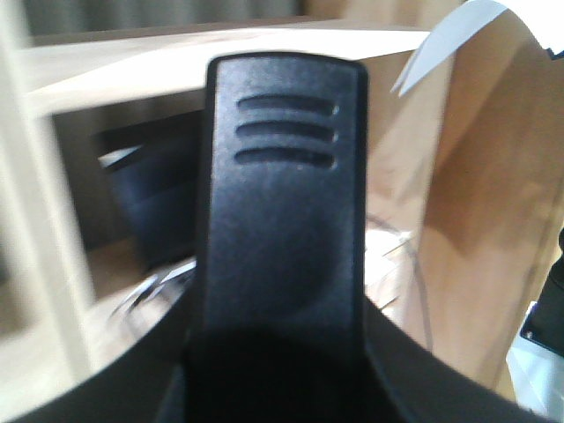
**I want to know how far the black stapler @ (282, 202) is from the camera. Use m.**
0.087

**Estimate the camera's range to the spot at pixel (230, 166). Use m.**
0.087

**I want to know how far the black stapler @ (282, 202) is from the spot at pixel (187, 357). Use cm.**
3.3

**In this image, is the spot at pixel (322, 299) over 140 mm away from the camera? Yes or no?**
No

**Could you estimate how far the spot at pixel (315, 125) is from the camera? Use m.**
0.090

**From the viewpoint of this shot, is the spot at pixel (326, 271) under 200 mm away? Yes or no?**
Yes

